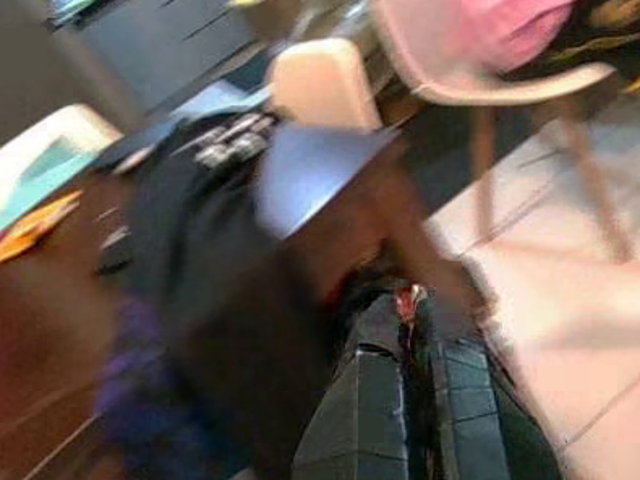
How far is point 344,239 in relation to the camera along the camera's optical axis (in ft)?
1.789

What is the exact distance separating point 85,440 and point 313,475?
458 mm

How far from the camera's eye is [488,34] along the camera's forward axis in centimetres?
110.6

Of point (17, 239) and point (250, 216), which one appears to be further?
point (17, 239)

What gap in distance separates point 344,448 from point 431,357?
0.057 ft

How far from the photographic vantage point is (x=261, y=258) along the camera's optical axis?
51.3 cm

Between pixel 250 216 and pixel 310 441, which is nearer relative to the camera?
pixel 310 441

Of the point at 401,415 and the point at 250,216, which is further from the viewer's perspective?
the point at 250,216

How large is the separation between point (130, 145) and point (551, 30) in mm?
700

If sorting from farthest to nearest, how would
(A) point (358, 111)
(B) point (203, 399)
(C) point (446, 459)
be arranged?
(A) point (358, 111) > (B) point (203, 399) > (C) point (446, 459)

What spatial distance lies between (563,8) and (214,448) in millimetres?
866

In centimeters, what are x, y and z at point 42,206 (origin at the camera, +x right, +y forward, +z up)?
(-40.7, 97.7, 5.0)

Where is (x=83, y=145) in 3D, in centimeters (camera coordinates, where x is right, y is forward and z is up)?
(-51.1, 142.6, 20.6)

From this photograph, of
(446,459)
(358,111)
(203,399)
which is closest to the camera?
(446,459)

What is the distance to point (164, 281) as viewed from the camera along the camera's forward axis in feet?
1.799

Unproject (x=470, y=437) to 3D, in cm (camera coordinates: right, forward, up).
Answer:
(1.6, 7.1, -2.1)

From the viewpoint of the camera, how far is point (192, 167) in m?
0.706

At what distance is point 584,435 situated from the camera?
95.1 centimetres

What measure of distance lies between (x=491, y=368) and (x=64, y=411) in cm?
49.9

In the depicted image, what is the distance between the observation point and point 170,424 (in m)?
0.491

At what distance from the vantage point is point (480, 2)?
109.2cm

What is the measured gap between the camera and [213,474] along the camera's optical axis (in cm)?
50.8

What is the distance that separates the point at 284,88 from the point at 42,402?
1.663ft
